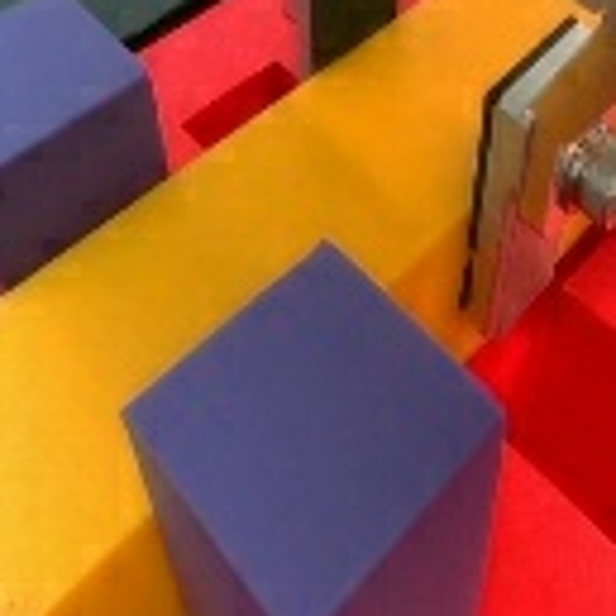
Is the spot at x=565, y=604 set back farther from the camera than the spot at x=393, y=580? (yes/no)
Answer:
Yes
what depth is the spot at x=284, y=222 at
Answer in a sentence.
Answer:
It's roughly 12.0 centimeters from the lens.
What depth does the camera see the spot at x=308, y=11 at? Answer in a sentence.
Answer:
It's about 13.3 centimeters away.
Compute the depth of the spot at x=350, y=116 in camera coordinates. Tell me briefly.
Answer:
About 13.3 centimeters.
